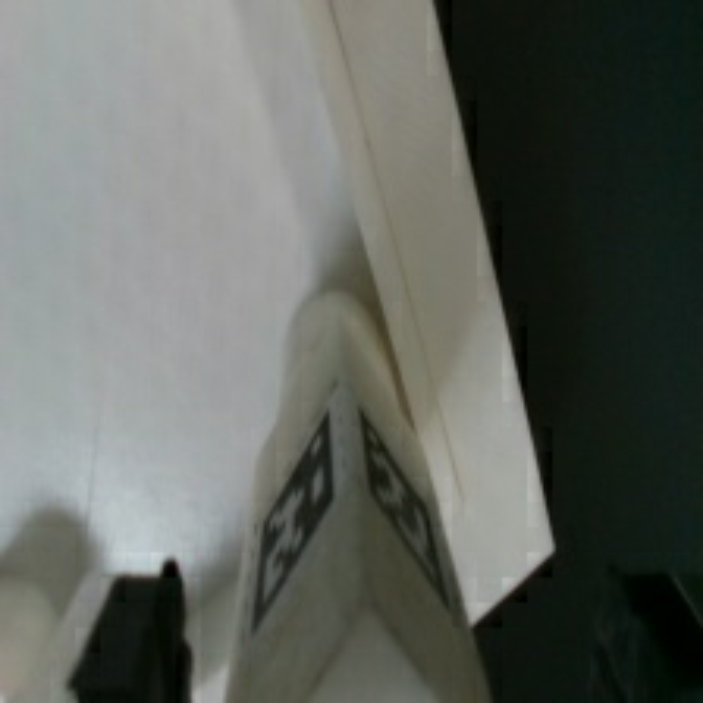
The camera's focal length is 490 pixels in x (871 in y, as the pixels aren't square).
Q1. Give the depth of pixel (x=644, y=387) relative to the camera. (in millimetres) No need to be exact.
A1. The camera is 164 mm from pixel (x=644, y=387).

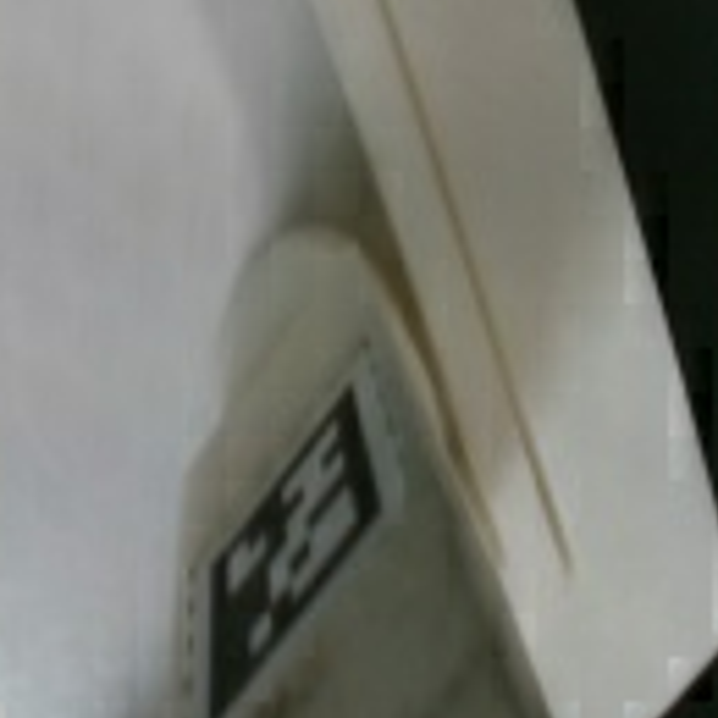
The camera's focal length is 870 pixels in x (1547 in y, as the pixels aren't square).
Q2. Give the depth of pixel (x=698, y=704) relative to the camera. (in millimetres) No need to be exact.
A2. The camera is 172 mm from pixel (x=698, y=704).

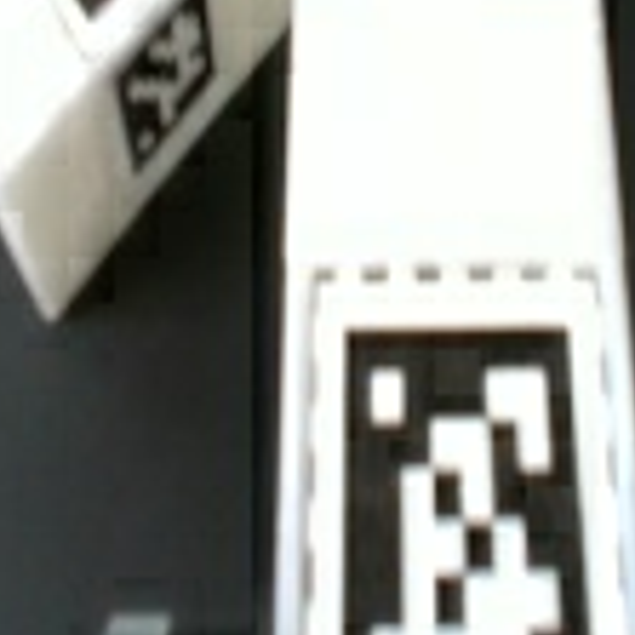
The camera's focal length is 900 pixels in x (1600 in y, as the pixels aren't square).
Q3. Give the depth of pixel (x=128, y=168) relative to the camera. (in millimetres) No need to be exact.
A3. The camera is 174 mm from pixel (x=128, y=168).

